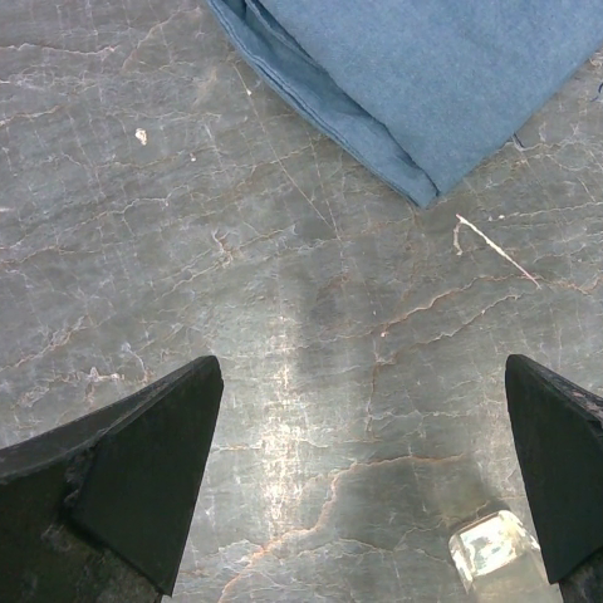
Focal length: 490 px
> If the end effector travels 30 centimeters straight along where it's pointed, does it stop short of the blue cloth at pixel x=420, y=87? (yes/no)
no
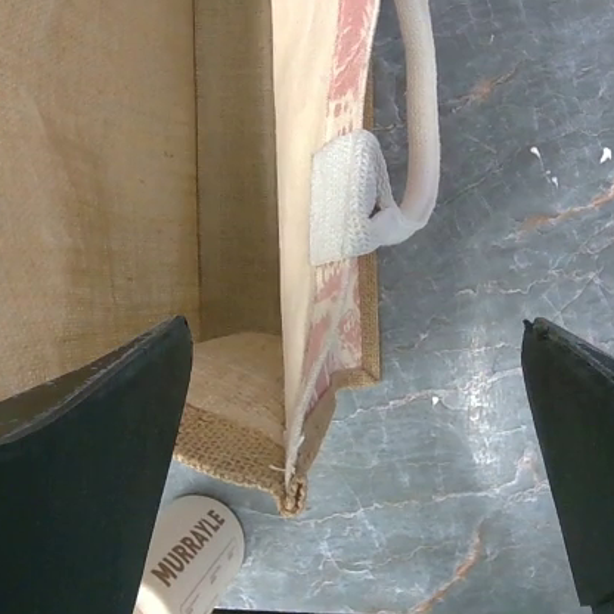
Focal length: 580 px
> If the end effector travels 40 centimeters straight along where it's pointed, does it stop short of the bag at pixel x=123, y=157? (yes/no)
no
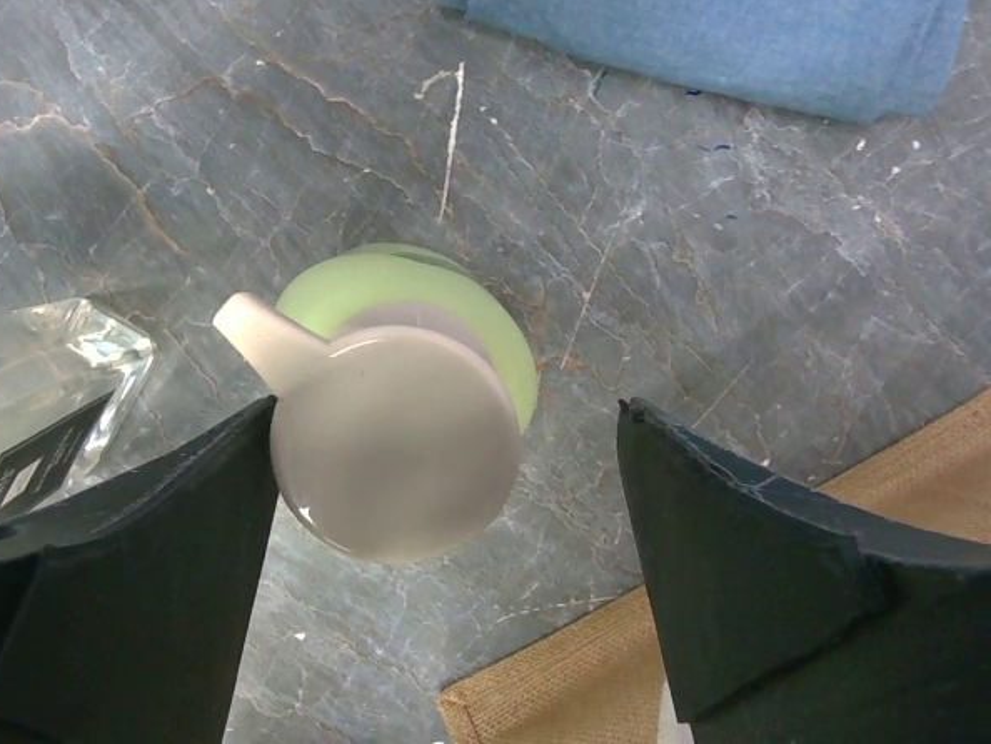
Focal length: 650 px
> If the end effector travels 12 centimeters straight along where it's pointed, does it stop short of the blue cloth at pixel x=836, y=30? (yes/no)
yes
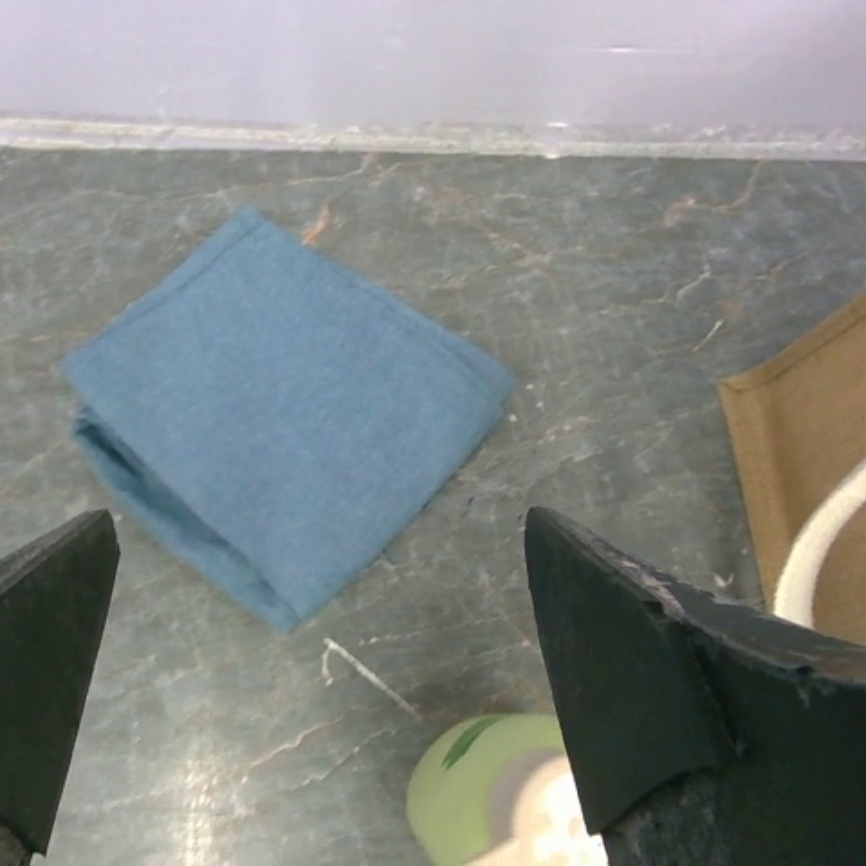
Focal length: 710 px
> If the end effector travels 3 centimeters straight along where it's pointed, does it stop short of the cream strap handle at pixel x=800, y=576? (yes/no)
yes
